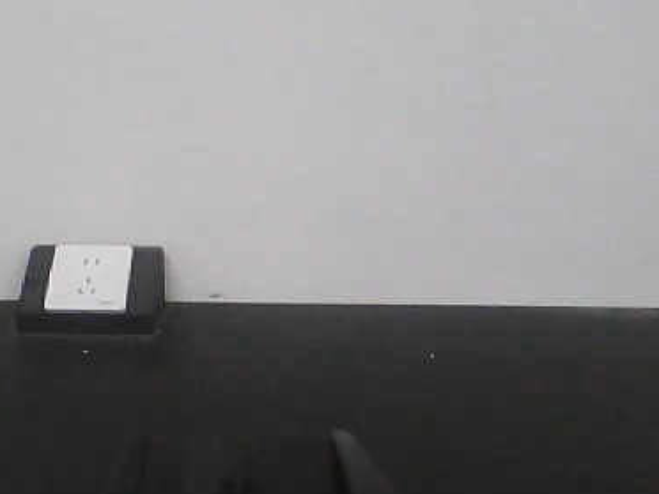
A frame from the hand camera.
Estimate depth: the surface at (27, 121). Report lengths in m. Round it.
0.87
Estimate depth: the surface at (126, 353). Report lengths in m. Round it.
0.83
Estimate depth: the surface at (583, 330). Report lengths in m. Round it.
0.92
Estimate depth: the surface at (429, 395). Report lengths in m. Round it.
0.78
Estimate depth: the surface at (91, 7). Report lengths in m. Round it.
0.84
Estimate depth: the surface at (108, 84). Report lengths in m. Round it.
0.87
